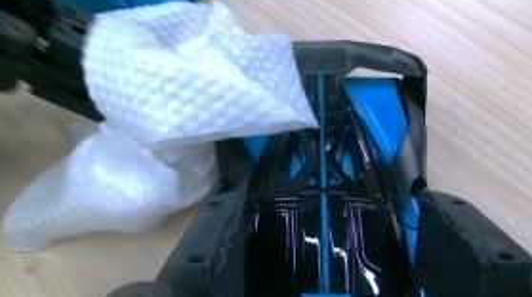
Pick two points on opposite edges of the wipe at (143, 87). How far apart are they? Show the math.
Physical size ≈ 6.1 cm
Opposite edges: (129, 10), (167, 214)
Size in pixels = √((167 − 129)² + (214 − 10)²) = 208 px
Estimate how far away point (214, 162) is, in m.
0.114
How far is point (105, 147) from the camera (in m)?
0.120
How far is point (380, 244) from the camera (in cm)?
8.9
